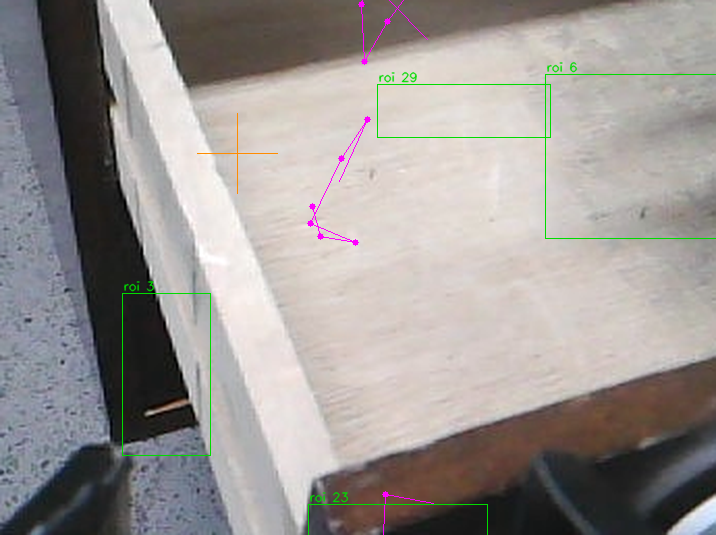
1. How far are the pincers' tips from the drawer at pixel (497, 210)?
About 15.4 centimeters
